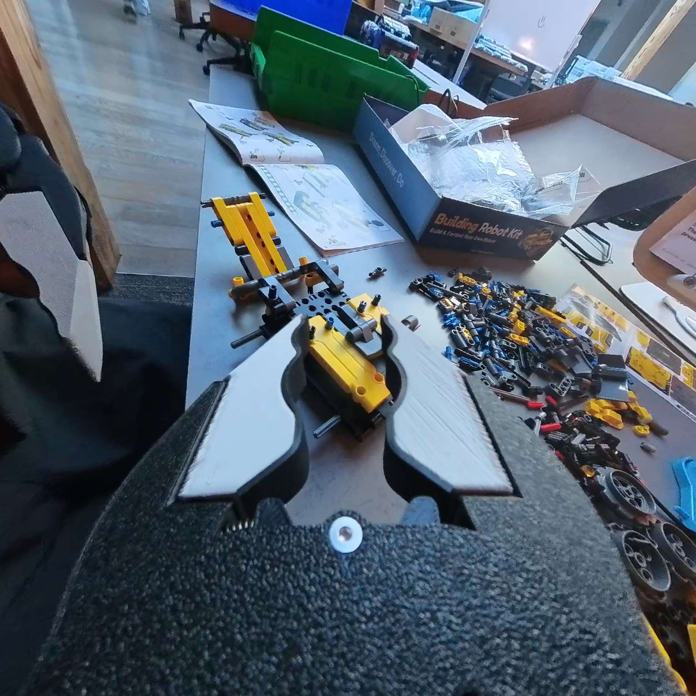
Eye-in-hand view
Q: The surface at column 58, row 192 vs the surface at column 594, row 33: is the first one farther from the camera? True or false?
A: false
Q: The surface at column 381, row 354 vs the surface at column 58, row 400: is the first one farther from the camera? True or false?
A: false
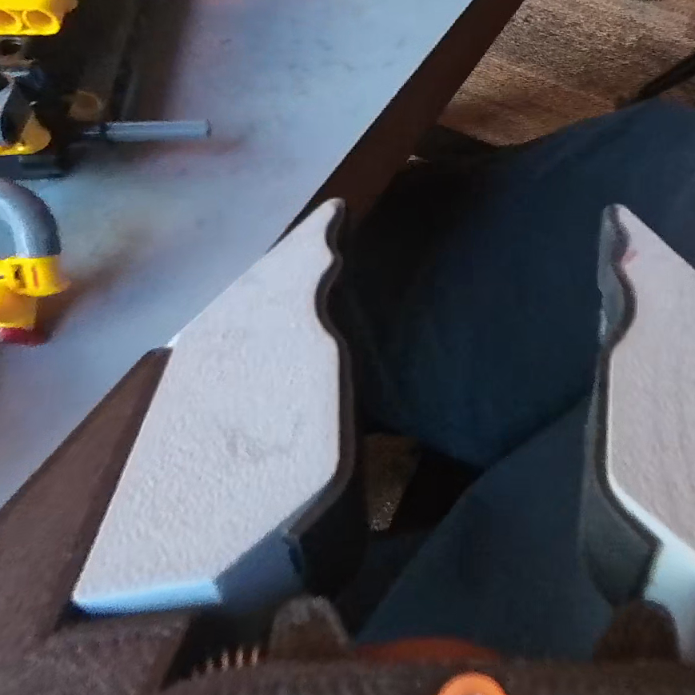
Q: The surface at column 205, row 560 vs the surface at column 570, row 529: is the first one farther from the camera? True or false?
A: false
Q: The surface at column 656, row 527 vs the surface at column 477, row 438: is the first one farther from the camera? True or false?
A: false
